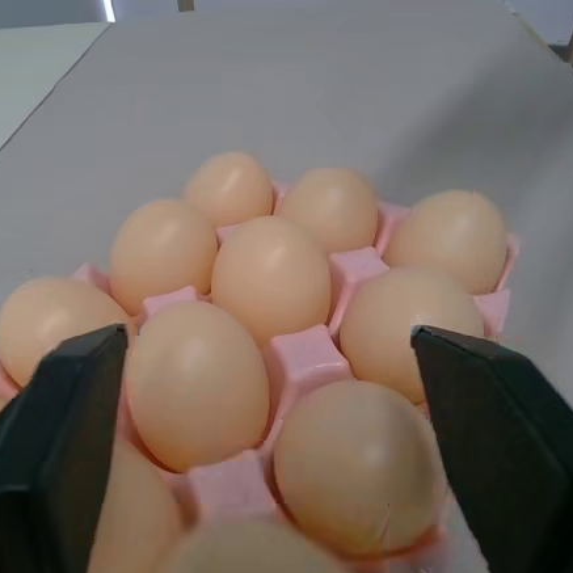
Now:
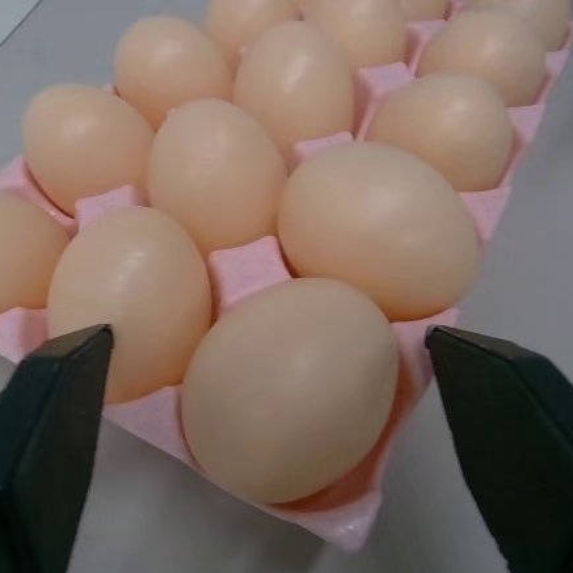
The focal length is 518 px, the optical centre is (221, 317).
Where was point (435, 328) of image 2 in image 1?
on the gripper
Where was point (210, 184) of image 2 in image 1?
out of view
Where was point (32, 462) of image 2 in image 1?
on the gripper
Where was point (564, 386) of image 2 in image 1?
on the gripper
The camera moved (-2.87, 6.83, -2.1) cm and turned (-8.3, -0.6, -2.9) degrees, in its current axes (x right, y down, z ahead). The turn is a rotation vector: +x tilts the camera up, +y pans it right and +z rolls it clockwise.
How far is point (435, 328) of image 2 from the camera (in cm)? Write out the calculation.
Same point in image 1: it moves with the camera, so can't triangulate
Depth ≈ 10.2 cm
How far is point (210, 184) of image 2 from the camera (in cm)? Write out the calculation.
Same point in image 1: out of view, so can't triangulate
Depth ≈ 12.4 cm
